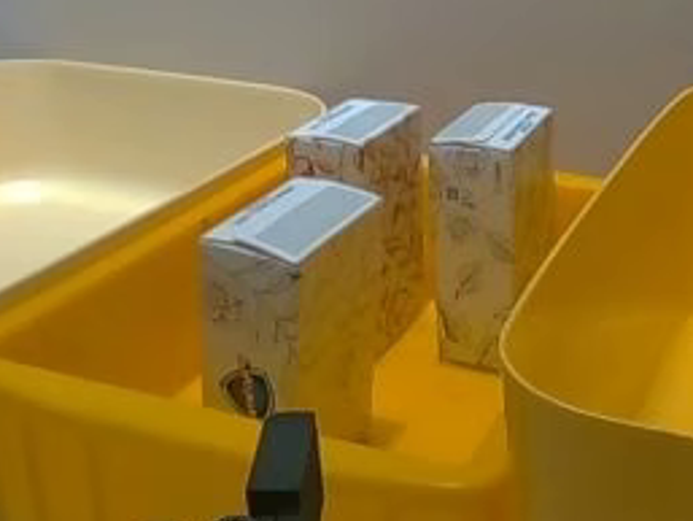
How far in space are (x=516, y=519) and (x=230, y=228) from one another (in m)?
0.135

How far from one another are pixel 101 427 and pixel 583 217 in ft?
0.488

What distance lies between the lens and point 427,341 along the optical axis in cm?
47.3

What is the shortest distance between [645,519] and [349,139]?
0.793 feet

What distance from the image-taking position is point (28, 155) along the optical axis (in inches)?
26.11

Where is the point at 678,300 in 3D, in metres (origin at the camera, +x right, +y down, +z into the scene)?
(0.148, 0.018, 0.462)

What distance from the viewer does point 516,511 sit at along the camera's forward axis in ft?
0.802

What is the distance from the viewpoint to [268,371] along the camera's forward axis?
0.335m

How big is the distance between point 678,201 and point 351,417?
0.544 feet

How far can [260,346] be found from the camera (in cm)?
33.3

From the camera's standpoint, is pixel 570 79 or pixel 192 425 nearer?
pixel 192 425

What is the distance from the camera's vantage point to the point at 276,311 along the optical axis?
324 mm

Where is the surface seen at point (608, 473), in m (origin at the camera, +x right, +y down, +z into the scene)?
(0.052, 0.043, 0.209)

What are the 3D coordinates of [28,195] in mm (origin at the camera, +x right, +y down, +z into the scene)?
(-187, -39, 655)

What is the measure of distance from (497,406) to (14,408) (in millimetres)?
187

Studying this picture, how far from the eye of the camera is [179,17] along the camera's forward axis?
0.607 meters

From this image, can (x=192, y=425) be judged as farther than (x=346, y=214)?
No

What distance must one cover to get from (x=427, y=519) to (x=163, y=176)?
0.399 metres

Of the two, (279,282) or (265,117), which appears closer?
(279,282)

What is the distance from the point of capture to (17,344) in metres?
0.351

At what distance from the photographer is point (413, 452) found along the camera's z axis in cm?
40.2

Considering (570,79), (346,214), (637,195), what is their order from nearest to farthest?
1. (346,214)
2. (637,195)
3. (570,79)

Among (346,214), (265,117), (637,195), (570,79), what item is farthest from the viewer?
(265,117)
